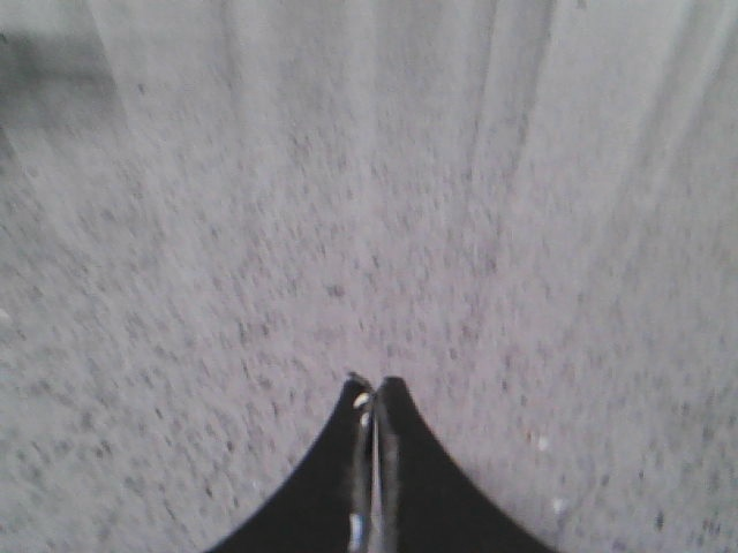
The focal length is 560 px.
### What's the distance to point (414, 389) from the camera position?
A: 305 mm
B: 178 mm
B: 178 mm

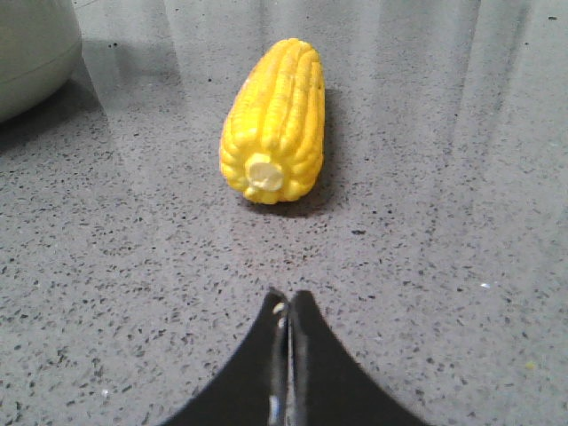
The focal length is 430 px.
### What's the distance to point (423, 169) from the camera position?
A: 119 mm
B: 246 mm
B: 246 mm

